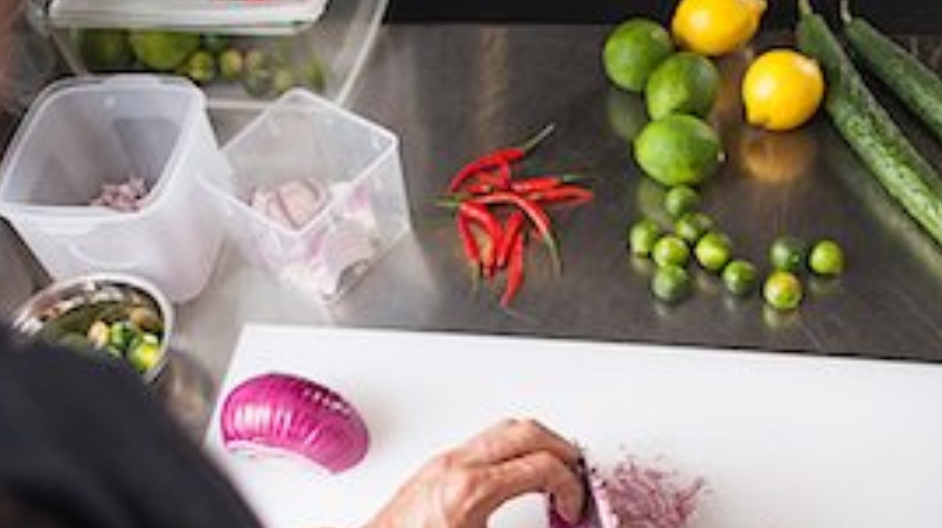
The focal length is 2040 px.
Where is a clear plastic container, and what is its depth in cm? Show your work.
Position in the image: (243, 50)
Edge pixels: (64, 57), (372, 43)
Span in the image = √((372 − 64)² + (57 − 43)²) = 308 px
True span ≈ 21.3 cm
Depth = focal length × true span / span in the image = 2040 × 21.3 / 308 = 141.1 cm
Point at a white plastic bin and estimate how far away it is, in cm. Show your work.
Position in the image: (106, 155)
Edge pixels: (26, 117), (215, 257)
Span in the image = √((215 − 26)² + (257 − 117)²) = 235 px
True span ≈ 15.2 cm
Depth = focal length × true span / span in the image = 2040 × 15.2 / 235 = 131.9 cm
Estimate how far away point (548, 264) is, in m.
1.305
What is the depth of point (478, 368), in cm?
124.6
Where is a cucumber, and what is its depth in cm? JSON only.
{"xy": [908, 166], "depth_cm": 127.3}
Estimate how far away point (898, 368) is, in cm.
120.7
